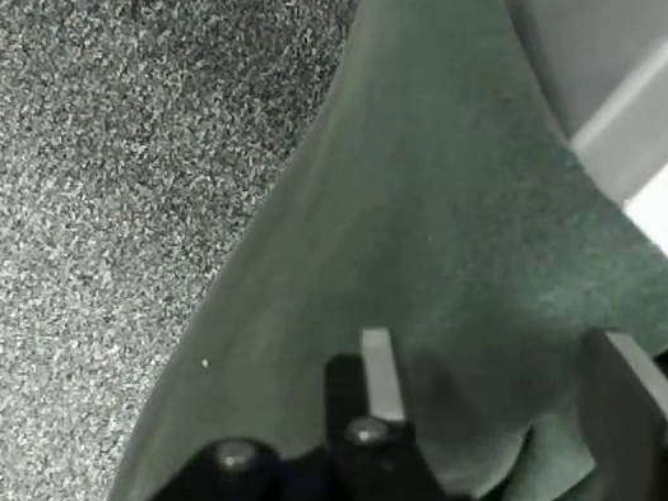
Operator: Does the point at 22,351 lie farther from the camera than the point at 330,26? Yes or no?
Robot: Yes.
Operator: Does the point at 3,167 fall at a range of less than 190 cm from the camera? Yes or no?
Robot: Yes.
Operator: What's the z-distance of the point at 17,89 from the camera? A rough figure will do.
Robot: The range from the camera to the point at 17,89 is 95 cm.
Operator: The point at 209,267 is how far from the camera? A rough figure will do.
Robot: From the viewpoint of this photo, the point at 209,267 is 101 cm away.
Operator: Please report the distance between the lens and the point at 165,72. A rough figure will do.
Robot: From the viewpoint of this photo, the point at 165,72 is 92 cm away.
